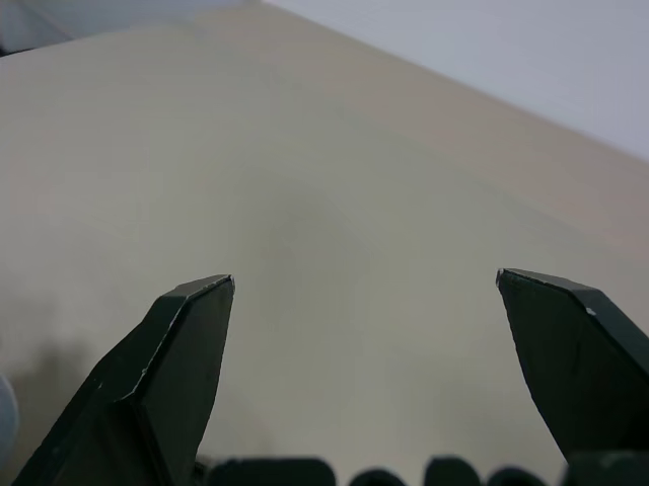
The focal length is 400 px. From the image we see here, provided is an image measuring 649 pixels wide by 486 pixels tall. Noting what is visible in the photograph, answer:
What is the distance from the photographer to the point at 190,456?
0.071m

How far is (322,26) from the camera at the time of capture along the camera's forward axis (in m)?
0.739

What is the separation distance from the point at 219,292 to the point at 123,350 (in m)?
0.030

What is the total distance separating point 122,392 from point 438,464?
0.045 meters

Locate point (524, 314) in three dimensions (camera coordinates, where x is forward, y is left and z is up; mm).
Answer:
(90, -47, -16)

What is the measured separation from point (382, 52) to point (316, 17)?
17.4cm

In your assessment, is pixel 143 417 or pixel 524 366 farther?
pixel 524 366

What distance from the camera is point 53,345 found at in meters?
0.277

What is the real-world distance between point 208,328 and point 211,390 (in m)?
0.013

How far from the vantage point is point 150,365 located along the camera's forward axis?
0.062 metres

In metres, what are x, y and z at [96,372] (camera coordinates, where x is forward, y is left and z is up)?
(0.062, 0.035, -0.020)

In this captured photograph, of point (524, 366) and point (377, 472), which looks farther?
point (524, 366)

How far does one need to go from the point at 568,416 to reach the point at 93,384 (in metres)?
0.083

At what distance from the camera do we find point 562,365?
2.98 inches

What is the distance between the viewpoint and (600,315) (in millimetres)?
69

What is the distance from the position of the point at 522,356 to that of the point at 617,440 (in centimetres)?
2.8

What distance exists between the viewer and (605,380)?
0.065m

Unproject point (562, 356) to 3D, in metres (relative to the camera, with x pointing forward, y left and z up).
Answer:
(0.076, -0.047, -0.022)

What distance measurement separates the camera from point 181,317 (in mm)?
72

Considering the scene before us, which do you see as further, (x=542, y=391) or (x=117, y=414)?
(x=542, y=391)

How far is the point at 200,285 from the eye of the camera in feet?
0.299
